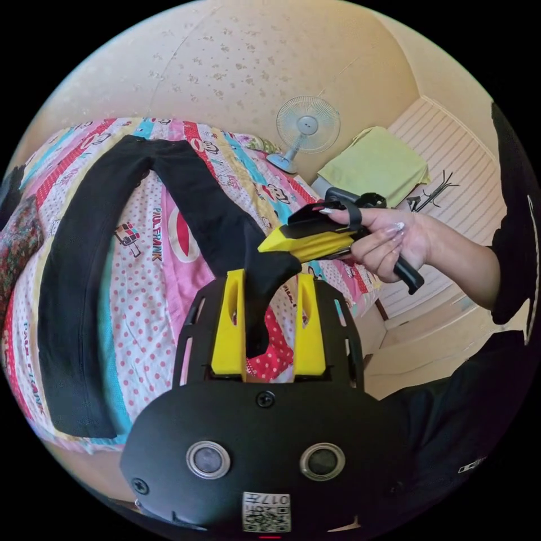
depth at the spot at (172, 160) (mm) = 454
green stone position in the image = not in the image
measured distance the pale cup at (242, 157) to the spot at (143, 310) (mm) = not in the image
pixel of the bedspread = (141, 315)
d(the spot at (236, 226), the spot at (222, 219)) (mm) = 49
